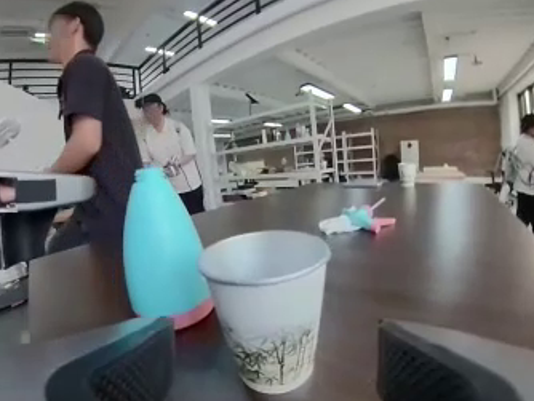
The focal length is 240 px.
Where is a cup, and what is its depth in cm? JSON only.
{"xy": [266, 307], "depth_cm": 11.1}
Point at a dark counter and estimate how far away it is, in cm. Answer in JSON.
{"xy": [461, 256], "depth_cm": 27.1}
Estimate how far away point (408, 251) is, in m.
0.31
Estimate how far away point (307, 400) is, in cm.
12.2
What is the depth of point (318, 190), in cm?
96.4
